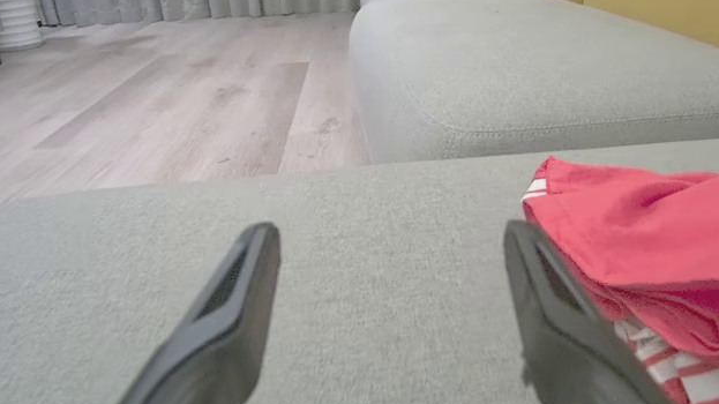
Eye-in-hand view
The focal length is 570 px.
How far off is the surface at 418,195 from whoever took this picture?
39.0 centimeters
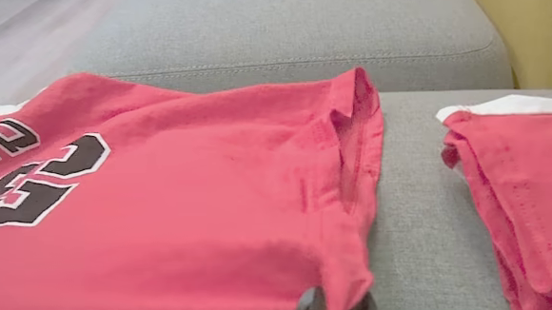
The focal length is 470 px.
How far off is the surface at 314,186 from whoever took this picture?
21.1 centimeters
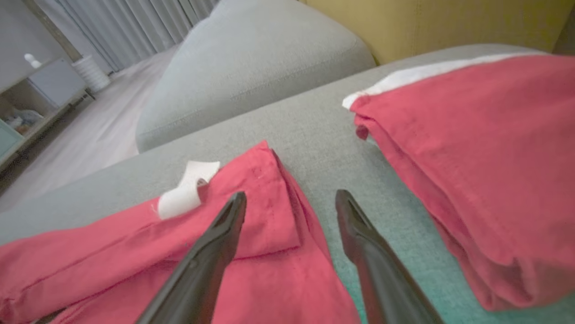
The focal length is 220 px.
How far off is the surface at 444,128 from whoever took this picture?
11.1 centimeters
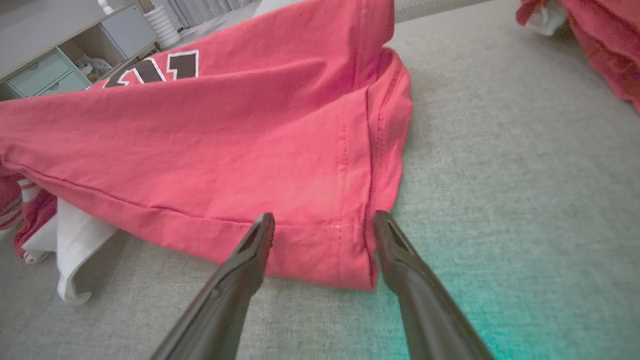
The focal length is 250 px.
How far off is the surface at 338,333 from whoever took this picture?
9.1 centimeters
